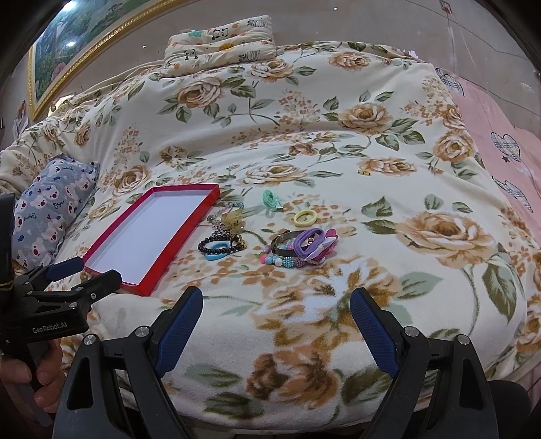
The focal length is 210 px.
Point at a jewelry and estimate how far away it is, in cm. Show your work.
Pixel: (271, 202)
Opposite edges: (264, 190), (276, 210)
Size in pixels = sqrt((276 - 264)^2 + (210 - 190)^2) = 23 px
Real size ≈ 4.2 cm
Distance = focal length * real size / size in pixels = 210 * 4.2 / 23 = 38.3 cm
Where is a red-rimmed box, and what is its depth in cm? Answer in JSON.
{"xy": [145, 238], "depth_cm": 35.5}
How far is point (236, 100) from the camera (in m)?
0.59
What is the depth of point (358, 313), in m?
0.10
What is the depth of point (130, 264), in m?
0.30
